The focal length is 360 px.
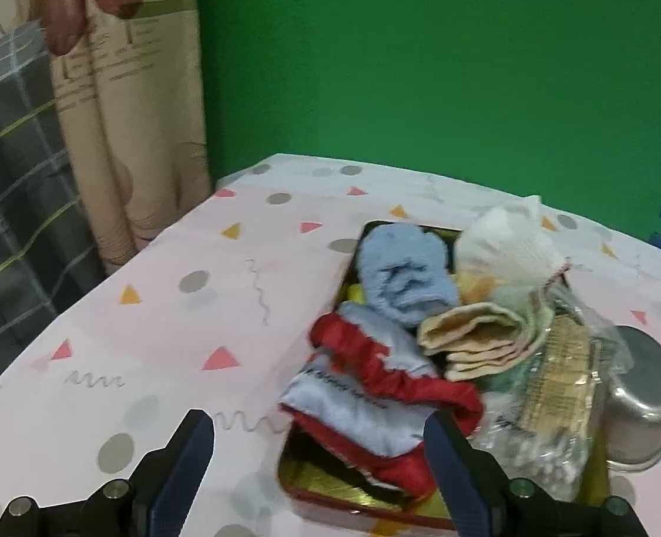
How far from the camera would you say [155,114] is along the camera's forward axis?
423mm

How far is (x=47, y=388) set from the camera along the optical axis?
232 mm

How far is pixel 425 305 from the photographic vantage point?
21.9 cm

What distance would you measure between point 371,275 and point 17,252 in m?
0.626

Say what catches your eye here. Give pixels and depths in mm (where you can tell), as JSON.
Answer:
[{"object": "red-rimmed tin tray", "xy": [368, 510], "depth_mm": 135}, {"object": "rolled light blue towel", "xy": [406, 281], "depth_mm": 218}, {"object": "folded beige cloth", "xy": [479, 339], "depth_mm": 184}, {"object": "steel bowl", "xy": [644, 398]}, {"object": "table", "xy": [180, 334], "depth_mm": 279}]

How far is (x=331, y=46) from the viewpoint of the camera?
46.6cm

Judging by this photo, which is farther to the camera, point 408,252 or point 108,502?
point 408,252

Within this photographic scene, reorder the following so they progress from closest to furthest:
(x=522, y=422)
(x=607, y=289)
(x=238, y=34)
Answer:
(x=522, y=422) < (x=607, y=289) < (x=238, y=34)

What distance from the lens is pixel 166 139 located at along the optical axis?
0.469 m

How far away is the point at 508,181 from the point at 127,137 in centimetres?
51.2

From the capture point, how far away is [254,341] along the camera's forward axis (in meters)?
0.270

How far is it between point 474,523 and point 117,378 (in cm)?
27.4

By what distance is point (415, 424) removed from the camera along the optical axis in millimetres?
161

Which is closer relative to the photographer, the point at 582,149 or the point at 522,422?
the point at 522,422

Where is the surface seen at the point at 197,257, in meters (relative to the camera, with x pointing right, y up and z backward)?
(-0.140, 0.014, -0.366)

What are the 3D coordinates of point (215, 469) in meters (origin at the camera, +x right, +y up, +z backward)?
(-0.071, -0.121, -0.188)

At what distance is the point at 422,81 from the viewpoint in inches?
17.39

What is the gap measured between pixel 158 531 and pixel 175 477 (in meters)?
0.016
